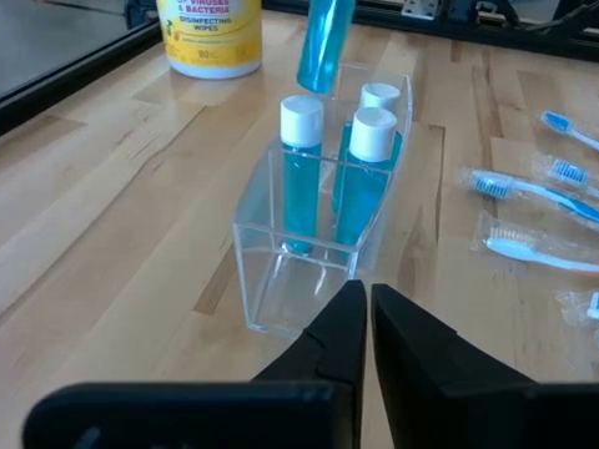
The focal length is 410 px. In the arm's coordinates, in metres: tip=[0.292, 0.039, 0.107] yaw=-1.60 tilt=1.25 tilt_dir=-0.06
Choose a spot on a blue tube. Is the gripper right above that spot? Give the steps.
Blue tube: at (335, 35)
Going straight down, the gripper lands: below the picture
Error right in the picture ~ -0.012 m
Error up in the picture ~ 0.140 m
Picture right, in the arm's axes = (cos(yaw), sin(yaw)) = (cos(-1.60), sin(-1.60)) = (-0.029, -1.000)
Picture up, in the arm's axes = (-sin(yaw), cos(yaw)) = (1.000, -0.029)
Move = error right * picture right + error up * picture up = -0.012 * (-0.029, -1.000) + 0.140 * (1.000, -0.029) = (0.140, 0.008) m
Target = tip + move = (0.292, 0.039) + (0.140, 0.008) = (0.432, 0.047) m
Distance to move = sqrt(0.140**2 + 0.008**2) = 0.140 m
Lined up (within 0.02 m)? 0.140 >= 0.02, so no
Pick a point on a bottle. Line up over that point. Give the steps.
Bottle: at (210, 26)
Going straight down, the gripper lands: below the picture
Error right in the picture ~ -0.130 m
Error up in the picture ~ 0.359 m
Picture right, in the arm's axes = (cos(yaw), sin(yaw)) = (cos(-1.60), sin(-1.60)) = (-0.029, -1.000)
Picture up, in the arm's axes = (-sin(yaw), cos(yaw)) = (1.000, -0.029)
Move = error right * picture right + error up * picture up = -0.130 * (-0.029, -1.000) + 0.359 * (1.000, -0.029) = (0.363, 0.120) m
Target = tip + move = (0.292, 0.039) + (0.363, 0.120) = (0.655, 0.159) m
Distance to move = sqrt(0.363**2 + 0.120**2) = 0.382 m
Lined up to begin with (within 0.02 m)? 0.382 >= 0.02, so no
